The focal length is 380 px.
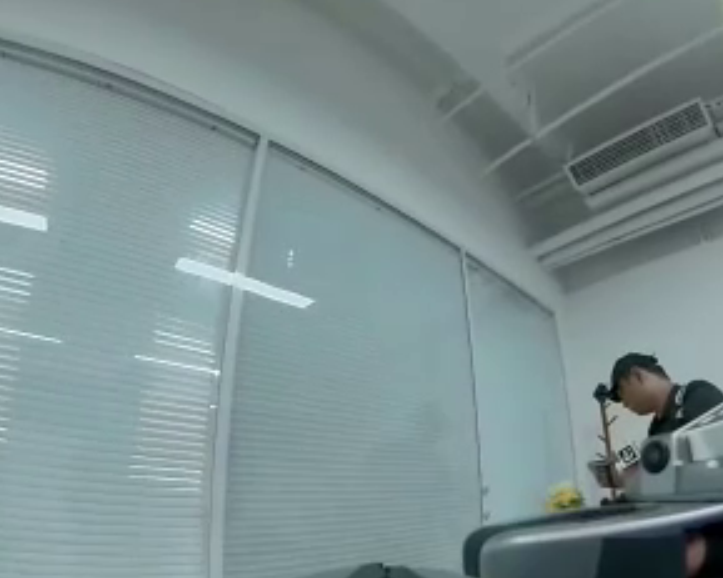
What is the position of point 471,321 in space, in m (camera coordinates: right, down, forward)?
(0.536, 0.148, 1.798)

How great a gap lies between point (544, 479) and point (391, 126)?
2.10m

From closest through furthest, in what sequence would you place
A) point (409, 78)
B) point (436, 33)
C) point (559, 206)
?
point (436, 33) < point (409, 78) < point (559, 206)

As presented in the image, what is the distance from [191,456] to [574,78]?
2.84 metres

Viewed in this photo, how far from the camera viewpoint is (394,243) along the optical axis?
5.421 ft

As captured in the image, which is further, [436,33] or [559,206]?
[559,206]

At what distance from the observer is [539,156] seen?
270.2 centimetres

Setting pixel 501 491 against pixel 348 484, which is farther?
pixel 501 491

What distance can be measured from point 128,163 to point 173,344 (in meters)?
0.58

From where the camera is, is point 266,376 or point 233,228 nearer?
point 266,376

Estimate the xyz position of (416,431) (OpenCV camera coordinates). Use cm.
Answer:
(20.3, 52.1, 130.6)

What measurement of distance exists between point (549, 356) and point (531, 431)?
2.111ft

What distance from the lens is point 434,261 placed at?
1793 millimetres

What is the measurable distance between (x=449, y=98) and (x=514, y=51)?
0.54 m

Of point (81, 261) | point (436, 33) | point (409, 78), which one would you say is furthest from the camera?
point (409, 78)

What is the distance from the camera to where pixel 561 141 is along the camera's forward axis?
2557 mm

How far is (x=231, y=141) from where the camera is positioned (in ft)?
4.39

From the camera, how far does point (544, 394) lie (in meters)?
2.06

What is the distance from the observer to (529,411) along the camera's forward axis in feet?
6.16

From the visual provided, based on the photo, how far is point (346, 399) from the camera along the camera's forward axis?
1181mm

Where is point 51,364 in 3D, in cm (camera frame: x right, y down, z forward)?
(-71.4, 13.5, 72.6)

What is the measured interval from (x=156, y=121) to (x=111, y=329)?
0.73 m

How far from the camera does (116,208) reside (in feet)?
3.22
